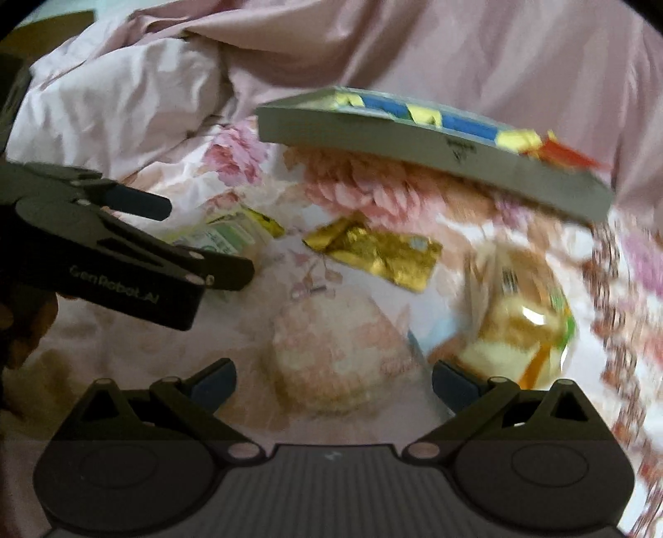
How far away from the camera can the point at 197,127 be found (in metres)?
0.388

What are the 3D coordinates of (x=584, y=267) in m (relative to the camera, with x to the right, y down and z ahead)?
(0.244, -0.020, 0.226)

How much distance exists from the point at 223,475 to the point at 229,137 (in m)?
0.371

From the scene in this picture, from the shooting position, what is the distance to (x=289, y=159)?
1.031 feet

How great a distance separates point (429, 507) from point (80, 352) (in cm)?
20.2

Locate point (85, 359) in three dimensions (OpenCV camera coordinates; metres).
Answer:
(-0.152, 0.044, 0.138)

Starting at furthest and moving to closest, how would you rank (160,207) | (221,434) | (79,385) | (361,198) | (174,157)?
(174,157) > (361,198) > (160,207) > (79,385) > (221,434)

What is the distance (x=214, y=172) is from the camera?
1.019 ft

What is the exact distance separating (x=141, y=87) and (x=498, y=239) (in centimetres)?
42.9

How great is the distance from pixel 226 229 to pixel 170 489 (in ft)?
0.603

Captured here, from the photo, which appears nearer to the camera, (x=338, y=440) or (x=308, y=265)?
(x=338, y=440)

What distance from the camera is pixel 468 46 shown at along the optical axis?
394 mm

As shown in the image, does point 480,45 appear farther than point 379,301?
Yes

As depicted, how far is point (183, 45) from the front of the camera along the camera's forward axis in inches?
10.84

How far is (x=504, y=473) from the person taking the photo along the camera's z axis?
43 millimetres

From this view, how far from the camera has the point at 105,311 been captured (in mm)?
169

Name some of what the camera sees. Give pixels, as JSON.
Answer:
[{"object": "clear-wrapped bread loaf", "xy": [522, 331]}]

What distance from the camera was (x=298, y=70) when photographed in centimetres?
40.9
